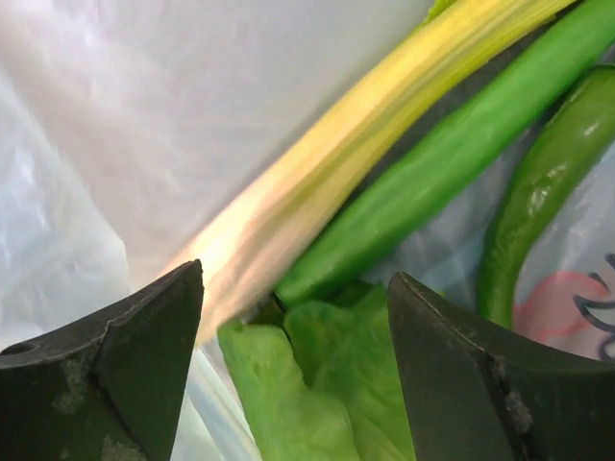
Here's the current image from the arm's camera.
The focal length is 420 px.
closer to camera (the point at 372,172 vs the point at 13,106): the point at 372,172
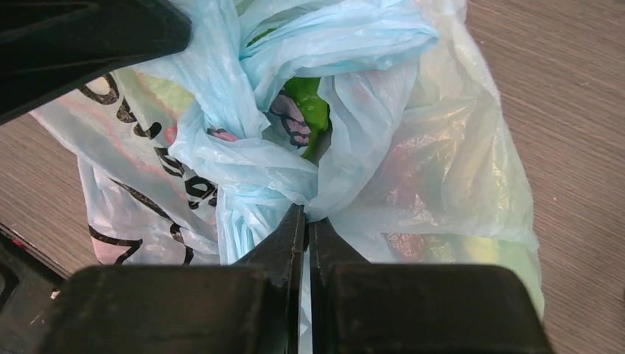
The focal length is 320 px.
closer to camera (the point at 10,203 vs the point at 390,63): the point at 390,63
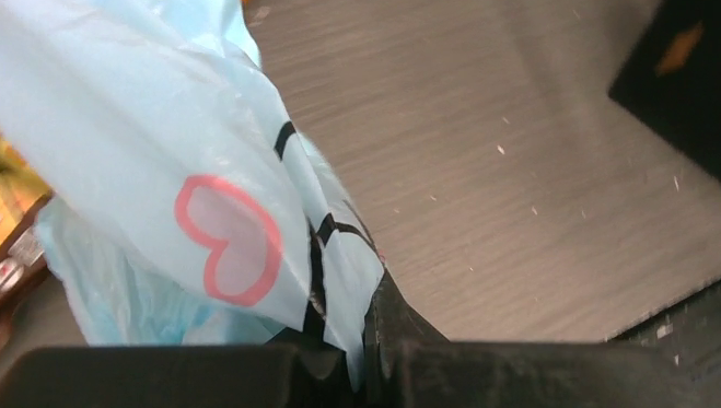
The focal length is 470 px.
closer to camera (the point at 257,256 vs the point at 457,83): the point at 257,256
